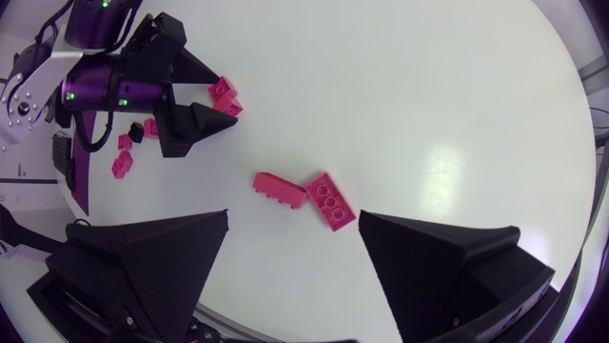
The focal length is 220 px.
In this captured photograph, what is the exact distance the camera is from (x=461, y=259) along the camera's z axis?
0.04m

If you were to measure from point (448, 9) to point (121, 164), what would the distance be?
26.55 inches

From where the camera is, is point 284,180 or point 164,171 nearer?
point 284,180

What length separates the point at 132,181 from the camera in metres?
0.36

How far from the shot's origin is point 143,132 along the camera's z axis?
1.137ft

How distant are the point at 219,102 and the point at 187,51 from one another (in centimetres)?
8.2

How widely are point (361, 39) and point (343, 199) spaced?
0.704 feet

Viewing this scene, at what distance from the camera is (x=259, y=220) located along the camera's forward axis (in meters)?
0.28

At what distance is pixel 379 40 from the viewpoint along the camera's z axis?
0.25 meters

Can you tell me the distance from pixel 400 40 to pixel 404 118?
0.12 meters

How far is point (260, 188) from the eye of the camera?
0.814ft

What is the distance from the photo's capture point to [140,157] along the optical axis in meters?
0.35

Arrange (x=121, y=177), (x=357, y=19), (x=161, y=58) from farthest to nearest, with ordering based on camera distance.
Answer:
1. (x=121, y=177)
2. (x=357, y=19)
3. (x=161, y=58)

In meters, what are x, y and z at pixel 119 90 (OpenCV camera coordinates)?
(-0.151, -0.060, 0.132)

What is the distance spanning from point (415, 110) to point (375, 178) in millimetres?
100

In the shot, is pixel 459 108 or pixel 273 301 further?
pixel 273 301

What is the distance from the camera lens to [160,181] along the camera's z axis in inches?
13.07

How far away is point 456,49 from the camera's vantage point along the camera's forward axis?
0.720 ft

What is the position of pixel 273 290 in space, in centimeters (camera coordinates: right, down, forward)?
(-3.3, 18.5, 27.0)

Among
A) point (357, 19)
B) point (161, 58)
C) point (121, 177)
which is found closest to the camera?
point (161, 58)

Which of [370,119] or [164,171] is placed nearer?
[370,119]

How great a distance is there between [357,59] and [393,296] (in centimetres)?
26.9

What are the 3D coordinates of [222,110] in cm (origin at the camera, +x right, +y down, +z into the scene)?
(-9.7, -6.6, 26.7)
